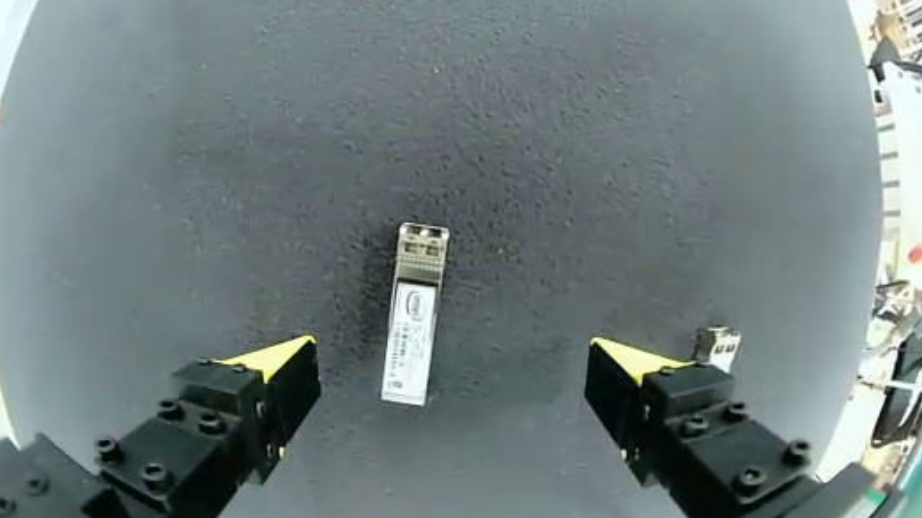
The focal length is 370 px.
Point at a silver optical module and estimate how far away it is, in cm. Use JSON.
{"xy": [420, 262], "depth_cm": 10.6}
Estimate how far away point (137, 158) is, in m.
0.116
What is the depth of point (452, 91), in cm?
11.9
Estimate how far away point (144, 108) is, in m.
0.117
